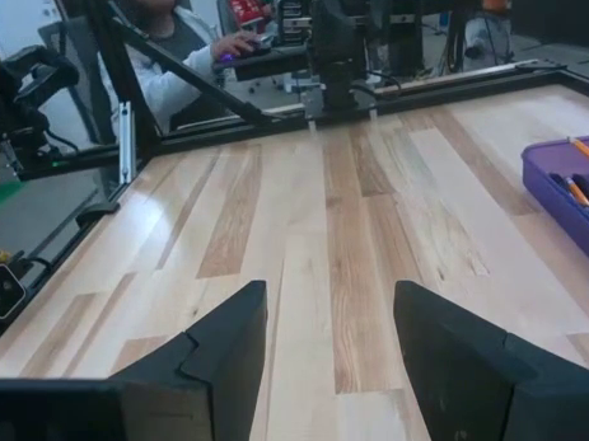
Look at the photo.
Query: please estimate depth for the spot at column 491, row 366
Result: 0.063 m
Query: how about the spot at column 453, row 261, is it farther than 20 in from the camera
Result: no
